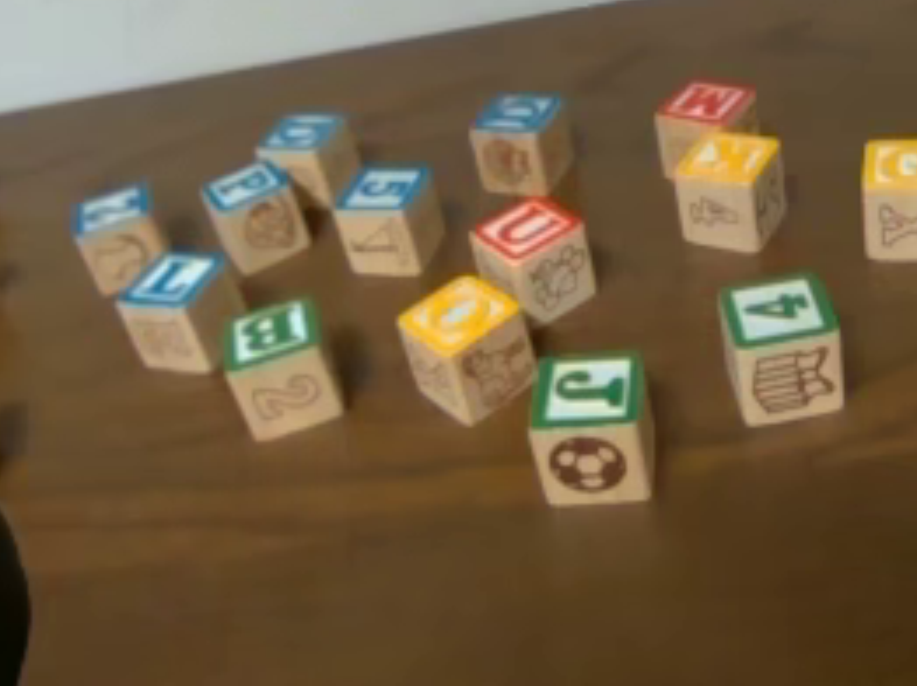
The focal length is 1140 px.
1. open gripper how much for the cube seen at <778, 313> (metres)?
0.033 metres
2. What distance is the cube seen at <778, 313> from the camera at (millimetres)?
331 millimetres
